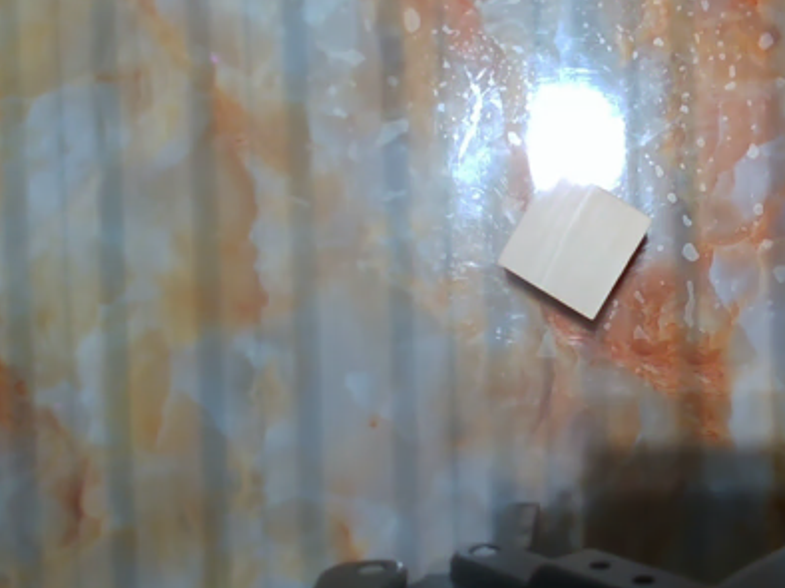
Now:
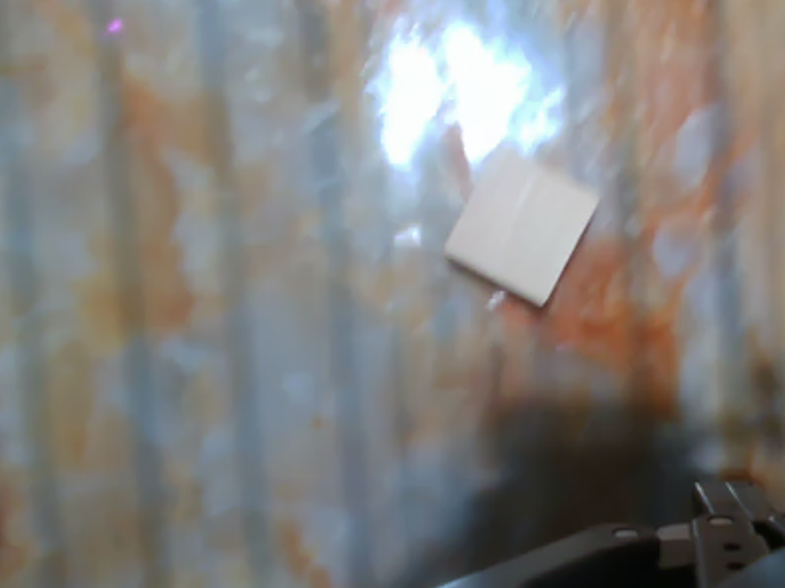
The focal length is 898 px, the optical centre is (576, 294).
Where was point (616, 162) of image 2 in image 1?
[676, 187]
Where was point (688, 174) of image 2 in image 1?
[746, 205]
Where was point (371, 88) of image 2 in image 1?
[442, 109]
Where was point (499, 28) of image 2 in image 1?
[565, 59]
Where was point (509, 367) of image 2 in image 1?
[559, 381]
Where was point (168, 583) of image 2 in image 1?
[224, 566]
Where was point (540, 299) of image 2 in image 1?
[590, 316]
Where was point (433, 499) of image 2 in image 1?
[477, 506]
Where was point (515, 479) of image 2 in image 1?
[558, 493]
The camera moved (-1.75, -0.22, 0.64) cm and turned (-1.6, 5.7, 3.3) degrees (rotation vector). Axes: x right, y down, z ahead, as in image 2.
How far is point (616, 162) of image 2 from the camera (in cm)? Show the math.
Same point in image 1: (676, 187)
Lens distortion: small
With the camera's turn undone = (676, 187) rotated by (1.6, -5.7, -3.3) degrees = (579, 159)
Disparity in x = 579 - 616 = -37 px
Pixels from centre = 579 - 576 = 3 px
Depth = (focal length * move right - pixels from centre * move ahead) / disparity = (898 * (-1.75) - 3 * 0.64) / (-37) = (-1571.5 - 1.92) / (-37) = -1573.42 / (-37) = 42.5 cm
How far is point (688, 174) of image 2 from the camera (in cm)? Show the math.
Same point in image 1: (746, 205)
Lens distortion: small
With the camera's turn undone = (746, 205) rotated by (1.6, -5.7, -3.3) degrees = (649, 174)
Disparity in x = 649 - 688 = -39 px
Pixels from centre = 649 - 576 = 73 px
Depth = (focal length * move right - pixels from centre * move ahead) / disparity = (898 * (-1.75) - 73 * 0.64) / (-39) = (-1571.5 - 46.72) / (-39) = -1618.22 / (-39) = 41.5 cm
